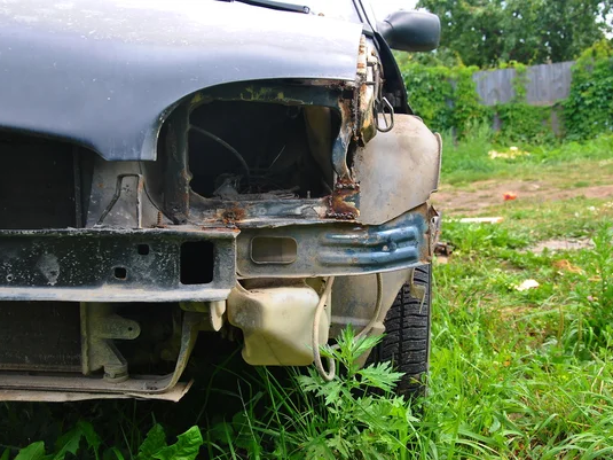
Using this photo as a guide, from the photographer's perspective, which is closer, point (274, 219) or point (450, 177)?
point (274, 219)

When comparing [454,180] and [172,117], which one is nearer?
[172,117]

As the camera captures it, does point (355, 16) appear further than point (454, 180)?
No

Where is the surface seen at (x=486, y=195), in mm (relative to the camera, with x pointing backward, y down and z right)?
(-8412, -438, 2295)

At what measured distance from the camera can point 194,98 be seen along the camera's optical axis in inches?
59.7

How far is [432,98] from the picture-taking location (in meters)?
15.2

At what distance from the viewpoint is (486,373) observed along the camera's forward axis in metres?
2.33

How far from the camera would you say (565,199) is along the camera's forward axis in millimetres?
7206

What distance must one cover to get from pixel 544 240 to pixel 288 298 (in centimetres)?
388

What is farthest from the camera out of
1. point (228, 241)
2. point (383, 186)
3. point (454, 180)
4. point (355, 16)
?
point (454, 180)

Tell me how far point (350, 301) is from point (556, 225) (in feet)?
12.9

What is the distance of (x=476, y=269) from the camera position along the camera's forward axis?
3986 millimetres

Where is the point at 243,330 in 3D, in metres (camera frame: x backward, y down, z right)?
(-1.55, 0.24, -0.15)

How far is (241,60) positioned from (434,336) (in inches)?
66.0

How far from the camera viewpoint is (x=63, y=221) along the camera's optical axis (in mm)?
1642

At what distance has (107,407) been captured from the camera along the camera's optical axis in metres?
2.11

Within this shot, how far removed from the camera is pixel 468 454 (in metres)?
1.79

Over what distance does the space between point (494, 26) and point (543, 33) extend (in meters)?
1.82

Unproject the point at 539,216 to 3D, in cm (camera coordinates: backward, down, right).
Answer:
(-593, -12, 209)

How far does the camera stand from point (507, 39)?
23219 mm

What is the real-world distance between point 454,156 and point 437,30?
384 inches

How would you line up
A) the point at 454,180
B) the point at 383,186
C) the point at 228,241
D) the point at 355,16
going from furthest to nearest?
the point at 454,180 > the point at 355,16 > the point at 383,186 > the point at 228,241

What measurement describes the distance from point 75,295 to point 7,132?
416 millimetres
